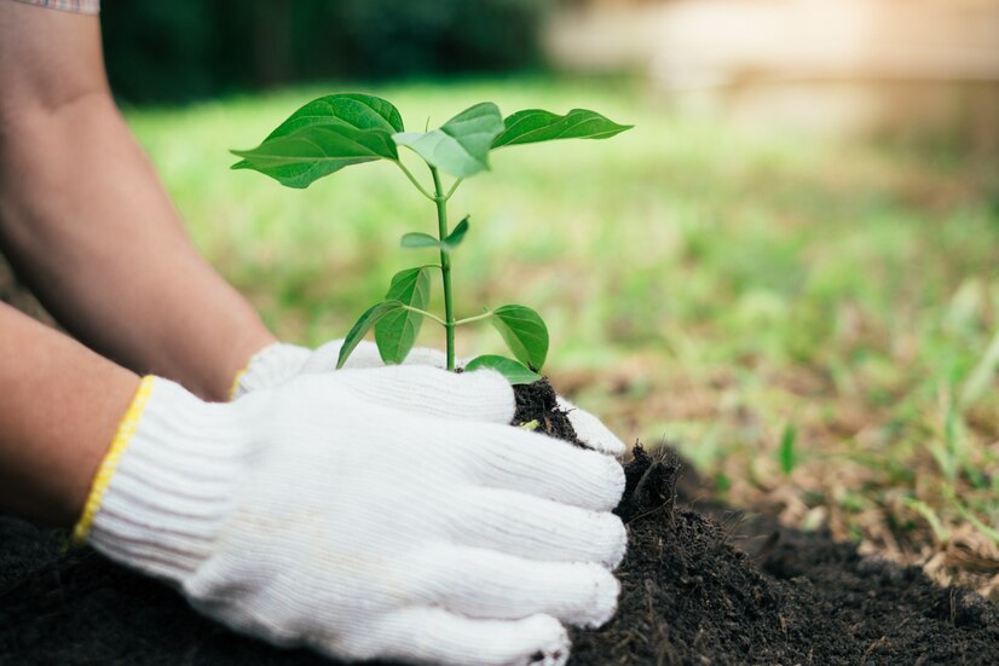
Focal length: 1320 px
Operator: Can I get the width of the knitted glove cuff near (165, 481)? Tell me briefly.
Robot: The real width of the knitted glove cuff near (165, 481) is roughly 7.4 centimeters.
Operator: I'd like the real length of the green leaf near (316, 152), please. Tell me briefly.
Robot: The actual length of the green leaf near (316, 152) is close to 7.0 centimeters.
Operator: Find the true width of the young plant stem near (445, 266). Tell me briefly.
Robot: The real width of the young plant stem near (445, 266) is roughly 0.4 centimeters.
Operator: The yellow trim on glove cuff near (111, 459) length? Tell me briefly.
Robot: The longest side of the yellow trim on glove cuff near (111, 459) is approximately 7.7 centimeters.
